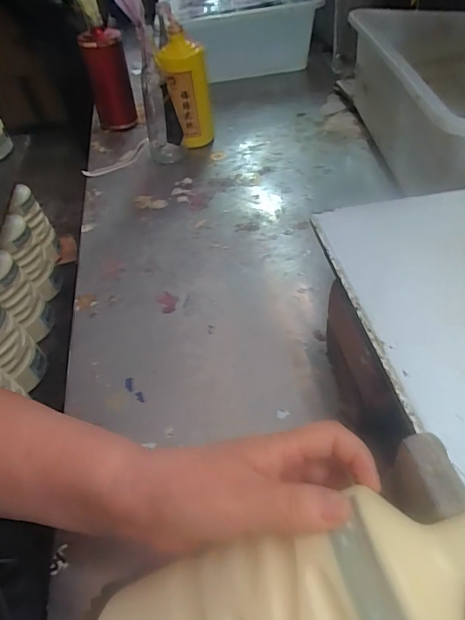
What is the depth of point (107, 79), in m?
0.798
